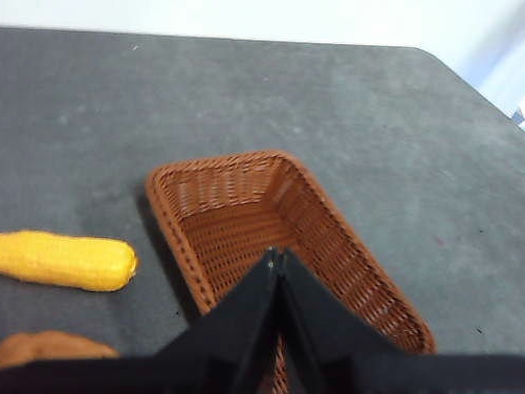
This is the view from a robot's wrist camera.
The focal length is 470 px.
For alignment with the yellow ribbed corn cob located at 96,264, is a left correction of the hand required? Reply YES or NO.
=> YES
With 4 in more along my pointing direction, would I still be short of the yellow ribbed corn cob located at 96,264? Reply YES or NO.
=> YES
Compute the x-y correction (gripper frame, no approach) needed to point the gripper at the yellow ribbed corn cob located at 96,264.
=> 6.3 in to the left, 6.1 in down
